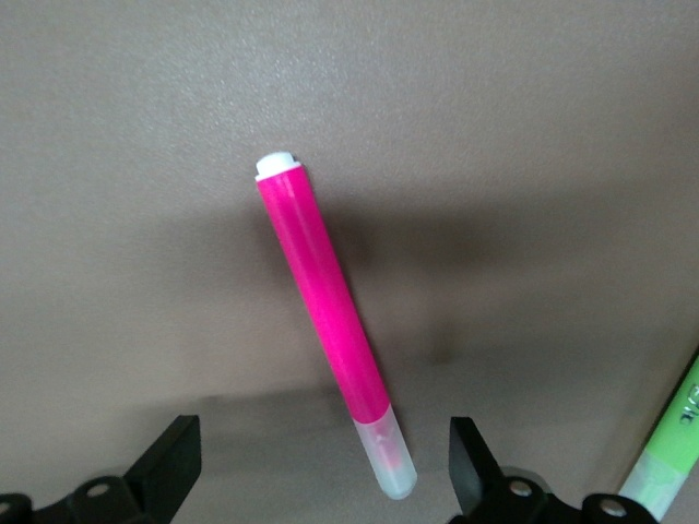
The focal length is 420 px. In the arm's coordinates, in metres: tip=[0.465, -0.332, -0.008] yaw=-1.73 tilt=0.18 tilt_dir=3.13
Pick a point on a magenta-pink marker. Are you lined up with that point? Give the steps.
Magenta-pink marker: pixel (331, 328)
Spot straight below the gripper: (326, 426)
Offset right in the picture ≈ 0.004 m
Offset up in the picture ≈ 0.045 m
Picture right, in the arm's axes = (cos(yaw), sin(yaw)) = (cos(-1.73), sin(-1.73)) = (-0.159, -0.987)
Picture up, in the arm's axes = (-sin(yaw), cos(yaw)) = (0.987, -0.159)
Move = offset right × picture right + offset up × picture up = 0.004 × (-0.159, -0.987) + 0.045 × (0.987, -0.159) = (0.044, -0.011) m
New position = tip + move = (0.465, -0.332) + (0.044, -0.011) = (0.509, -0.343) m
Length of the move = √(0.044² + (-0.011)²) = 0.045 m
Lined up (within 0.02 m)? 0.045 ≥ 0.02, so no
